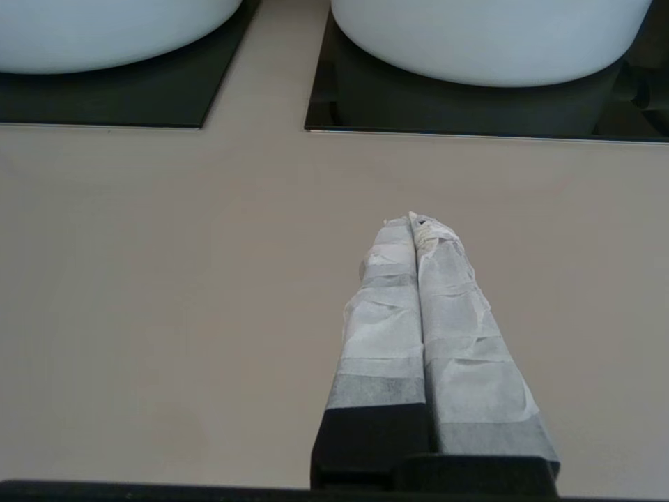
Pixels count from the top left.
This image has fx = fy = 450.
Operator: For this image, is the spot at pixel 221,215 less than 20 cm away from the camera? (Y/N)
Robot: N
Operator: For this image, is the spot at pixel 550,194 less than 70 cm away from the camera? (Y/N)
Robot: Y
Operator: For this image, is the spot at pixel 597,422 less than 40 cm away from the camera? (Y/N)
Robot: Y
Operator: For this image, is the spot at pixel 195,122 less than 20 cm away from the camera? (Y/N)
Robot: N
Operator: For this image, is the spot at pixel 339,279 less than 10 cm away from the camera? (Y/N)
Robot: N
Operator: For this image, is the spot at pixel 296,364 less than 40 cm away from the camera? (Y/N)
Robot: Y
